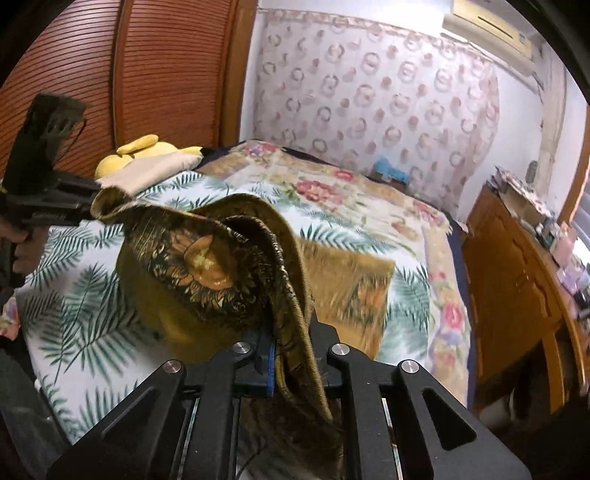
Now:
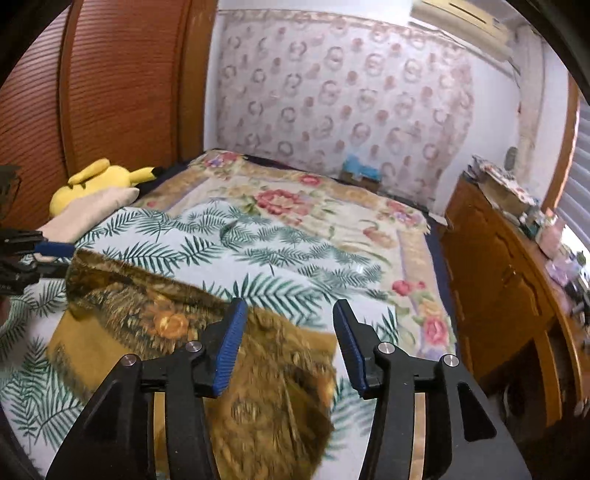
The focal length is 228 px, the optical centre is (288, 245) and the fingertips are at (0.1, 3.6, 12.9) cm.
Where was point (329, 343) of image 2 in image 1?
[389, 264]
